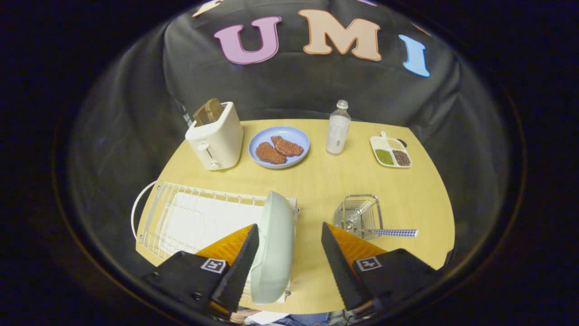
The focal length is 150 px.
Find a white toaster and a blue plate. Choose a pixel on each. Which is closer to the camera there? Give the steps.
White toaster: pixel (214, 138), depth: about 35.4 cm
Blue plate: pixel (292, 134), depth: about 53.5 cm
Comparison: 35.4 < 53.5
Closer: white toaster
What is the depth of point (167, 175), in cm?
46.3
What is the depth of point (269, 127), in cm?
60.0
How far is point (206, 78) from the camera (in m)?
0.511
